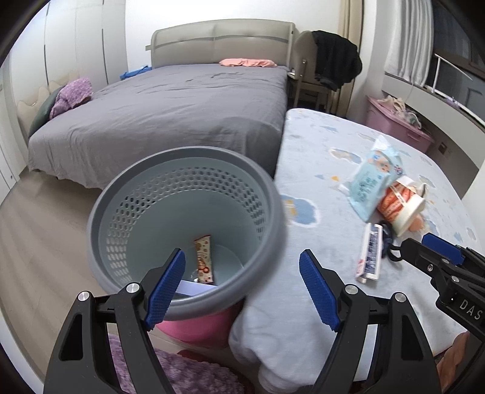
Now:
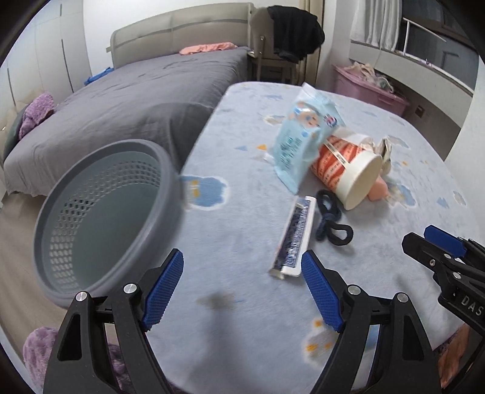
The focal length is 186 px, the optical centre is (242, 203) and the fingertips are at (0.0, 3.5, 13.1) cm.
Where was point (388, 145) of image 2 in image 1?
[426, 189]
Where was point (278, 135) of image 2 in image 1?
[357, 173]
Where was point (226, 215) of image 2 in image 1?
[321, 233]
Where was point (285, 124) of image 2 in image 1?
[363, 165]
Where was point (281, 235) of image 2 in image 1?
[362, 251]
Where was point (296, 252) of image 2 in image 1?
[374, 264]
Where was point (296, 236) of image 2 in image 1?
[373, 253]
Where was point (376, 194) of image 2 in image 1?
[415, 227]
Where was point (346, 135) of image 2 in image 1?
[402, 180]
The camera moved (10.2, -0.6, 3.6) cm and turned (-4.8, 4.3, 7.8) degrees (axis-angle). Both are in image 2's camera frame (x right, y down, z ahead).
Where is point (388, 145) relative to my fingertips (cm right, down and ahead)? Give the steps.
In image 1: (426, 189)
Lens distortion: too large to triangulate
Depth ≈ 18.7 cm
Right of the camera ≈ 19.8 cm
Down from the camera ≈ -7.9 cm
From the fingertips = (right, down, depth) - fingertips = (19.8, -7.9, 18.7) - (0.0, 3.5, 13.1) = (19.8, -11.4, 5.6) cm
Between the fingers? no
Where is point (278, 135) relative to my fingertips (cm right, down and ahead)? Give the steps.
In image 1: (357, 173)
Lens distortion: too large to triangulate
Depth ≈ 20.4 cm
Right of the camera ≈ 4.2 cm
Down from the camera ≈ -7.9 cm
From the fingertips = (right, down, depth) - fingertips = (4.2, -7.9, 20.4) - (0.0, 3.5, 13.1) = (4.2, -11.4, 7.3) cm
Between the fingers? no
